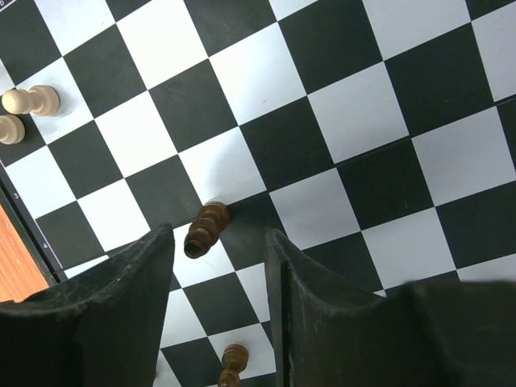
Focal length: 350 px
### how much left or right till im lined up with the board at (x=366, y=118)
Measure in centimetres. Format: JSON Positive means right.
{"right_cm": 6.8}

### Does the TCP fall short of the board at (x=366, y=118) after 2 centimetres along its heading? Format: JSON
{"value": true}

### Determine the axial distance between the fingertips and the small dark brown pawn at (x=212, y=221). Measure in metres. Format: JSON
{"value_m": 0.010}

